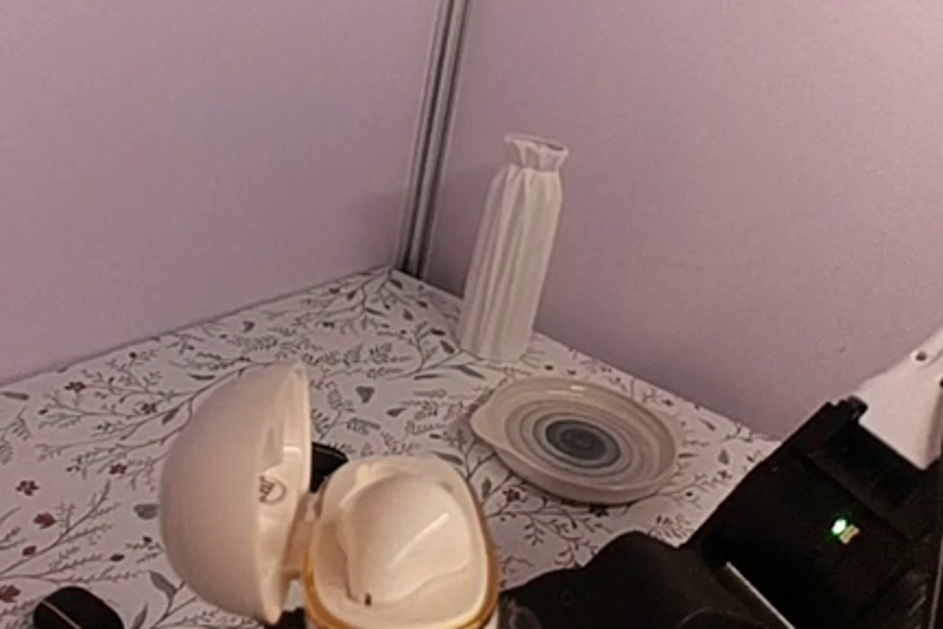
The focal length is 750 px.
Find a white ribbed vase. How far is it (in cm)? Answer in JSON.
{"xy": [516, 241], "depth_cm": 76.1}
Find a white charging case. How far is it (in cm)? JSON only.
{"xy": [389, 553], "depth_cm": 7.3}
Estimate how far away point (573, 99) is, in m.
0.863
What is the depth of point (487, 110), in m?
0.940
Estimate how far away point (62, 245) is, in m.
0.618
